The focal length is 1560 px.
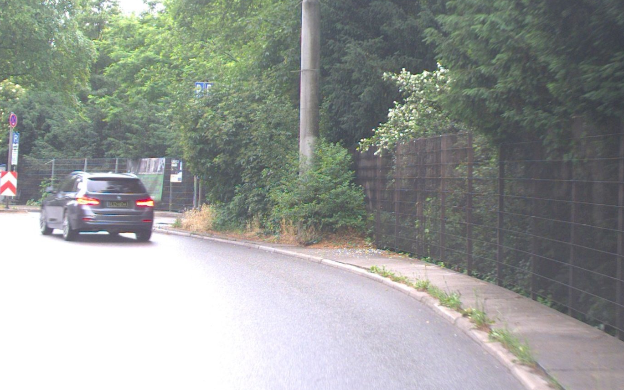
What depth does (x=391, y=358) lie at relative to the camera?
1277 cm

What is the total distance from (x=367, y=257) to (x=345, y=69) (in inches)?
285

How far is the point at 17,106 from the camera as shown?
67639mm

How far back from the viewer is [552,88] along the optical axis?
15.1 m

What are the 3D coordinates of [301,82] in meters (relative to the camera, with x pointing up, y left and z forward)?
(2.49, 0.23, 34.85)

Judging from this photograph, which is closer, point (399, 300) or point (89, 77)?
point (399, 300)

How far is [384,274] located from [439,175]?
2749 millimetres

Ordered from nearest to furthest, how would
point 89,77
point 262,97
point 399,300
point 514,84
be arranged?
point 514,84
point 399,300
point 262,97
point 89,77

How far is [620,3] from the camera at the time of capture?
38.2ft

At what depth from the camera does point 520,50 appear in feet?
48.8

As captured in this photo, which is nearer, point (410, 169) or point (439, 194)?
point (439, 194)

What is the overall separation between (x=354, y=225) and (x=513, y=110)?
14.0m

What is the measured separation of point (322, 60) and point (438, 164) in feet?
23.3

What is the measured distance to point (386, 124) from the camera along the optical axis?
30759mm

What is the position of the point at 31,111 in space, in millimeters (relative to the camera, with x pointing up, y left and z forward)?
(3540, 11945, 66797)

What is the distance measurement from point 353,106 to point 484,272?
10775 millimetres

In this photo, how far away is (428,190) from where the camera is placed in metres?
25.0

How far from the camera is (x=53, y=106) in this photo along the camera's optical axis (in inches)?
2661

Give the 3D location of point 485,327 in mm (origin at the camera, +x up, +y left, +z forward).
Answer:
(-1218, -1609, 14421)

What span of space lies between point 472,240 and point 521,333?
8.59 m

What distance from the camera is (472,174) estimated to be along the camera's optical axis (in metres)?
21.3

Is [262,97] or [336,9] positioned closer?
[336,9]

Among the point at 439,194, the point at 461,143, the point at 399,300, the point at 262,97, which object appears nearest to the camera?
the point at 399,300
